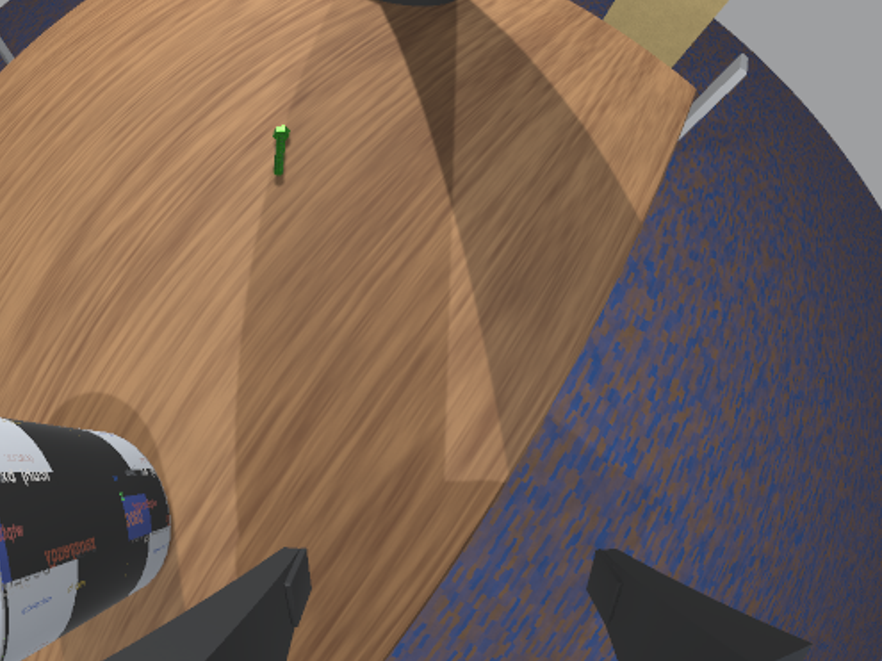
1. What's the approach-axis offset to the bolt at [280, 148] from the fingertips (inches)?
4.3 in.
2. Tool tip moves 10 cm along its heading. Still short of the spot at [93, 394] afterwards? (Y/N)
N.
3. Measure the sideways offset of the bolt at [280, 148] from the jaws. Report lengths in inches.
3.1 in to the left.
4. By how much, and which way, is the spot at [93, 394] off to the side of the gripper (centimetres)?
16.1 cm to the left.
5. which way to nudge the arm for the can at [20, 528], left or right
Left.
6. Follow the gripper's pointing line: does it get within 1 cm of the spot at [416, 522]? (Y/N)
N.
